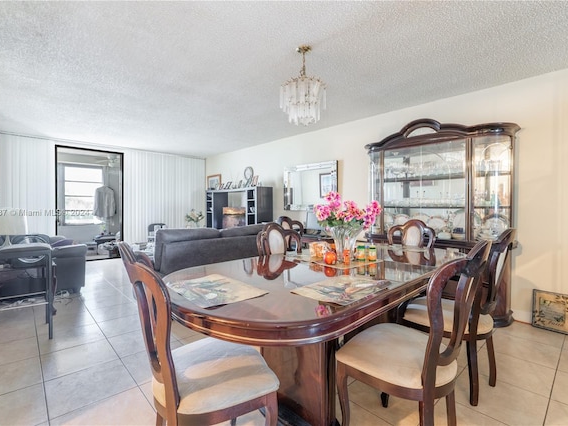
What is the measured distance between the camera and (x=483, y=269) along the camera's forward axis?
1.33 metres

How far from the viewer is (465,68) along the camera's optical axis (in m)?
2.79

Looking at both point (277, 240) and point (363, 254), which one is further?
point (277, 240)

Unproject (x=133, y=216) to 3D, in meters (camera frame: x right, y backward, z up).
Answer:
(-3.49, -6.71, -0.08)

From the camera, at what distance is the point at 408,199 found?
3.78m

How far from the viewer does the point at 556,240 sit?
290 centimetres

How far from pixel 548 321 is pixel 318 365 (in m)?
2.85

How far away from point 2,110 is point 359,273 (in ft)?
16.9

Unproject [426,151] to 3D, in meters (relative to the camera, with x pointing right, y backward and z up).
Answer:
(1.75, -3.59, 0.75)

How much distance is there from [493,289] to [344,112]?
9.71ft

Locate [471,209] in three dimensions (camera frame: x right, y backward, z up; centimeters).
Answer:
(203, -318, 4)

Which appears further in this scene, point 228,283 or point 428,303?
point 228,283

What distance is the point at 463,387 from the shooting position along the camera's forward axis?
6.48ft

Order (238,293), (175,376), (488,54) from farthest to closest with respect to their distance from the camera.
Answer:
(488,54)
(238,293)
(175,376)

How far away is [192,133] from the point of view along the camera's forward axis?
5206 millimetres

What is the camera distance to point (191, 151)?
6.94 meters

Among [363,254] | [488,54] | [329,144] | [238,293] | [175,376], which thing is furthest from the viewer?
[329,144]

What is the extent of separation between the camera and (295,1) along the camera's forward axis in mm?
1866

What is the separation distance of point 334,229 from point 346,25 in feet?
4.88

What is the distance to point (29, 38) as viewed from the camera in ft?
7.39

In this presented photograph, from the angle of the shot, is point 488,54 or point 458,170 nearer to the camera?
point 488,54

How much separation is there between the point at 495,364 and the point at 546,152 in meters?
2.21

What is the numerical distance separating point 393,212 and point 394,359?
2.79 metres
